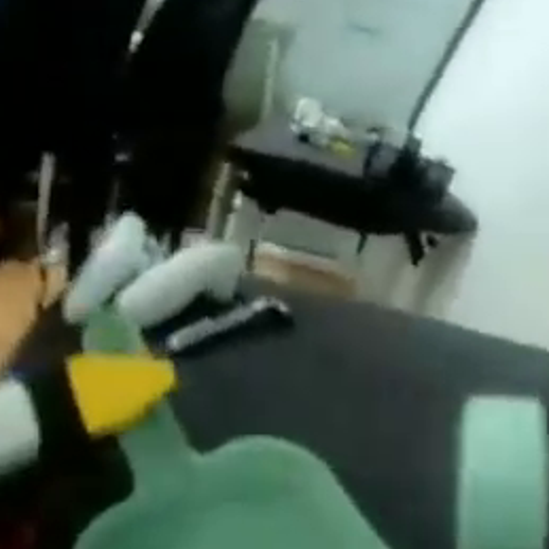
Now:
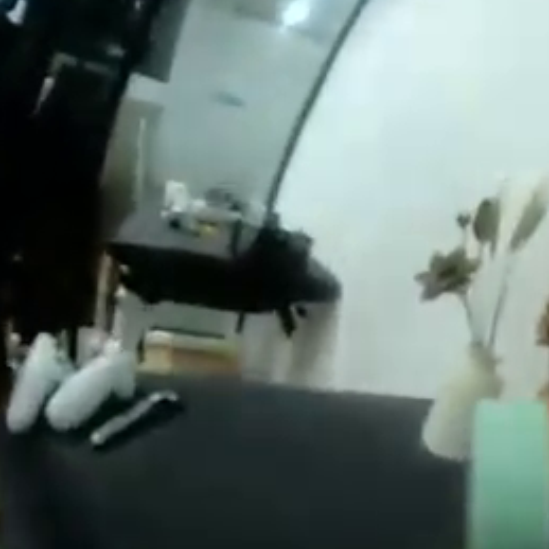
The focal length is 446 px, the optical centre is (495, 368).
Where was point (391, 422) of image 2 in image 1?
[533, 380]
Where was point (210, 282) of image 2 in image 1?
[337, 200]
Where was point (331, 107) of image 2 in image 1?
[480, 45]
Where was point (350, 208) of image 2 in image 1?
[496, 147]
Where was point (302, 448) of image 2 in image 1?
[434, 393]
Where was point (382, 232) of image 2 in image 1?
[532, 174]
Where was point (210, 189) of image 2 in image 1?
[344, 113]
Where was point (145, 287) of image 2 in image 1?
[265, 196]
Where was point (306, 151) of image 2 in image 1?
[449, 87]
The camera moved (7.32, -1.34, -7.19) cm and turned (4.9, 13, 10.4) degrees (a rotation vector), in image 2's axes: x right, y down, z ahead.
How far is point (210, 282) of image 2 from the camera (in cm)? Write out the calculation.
In image 1: (337, 200)
Lens distortion: too large to triangulate
Depth ≈ 94.8 cm
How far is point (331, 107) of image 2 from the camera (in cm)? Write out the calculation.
In image 1: (480, 45)
Lens distortion: too large to triangulate
Depth ≈ 159.2 cm
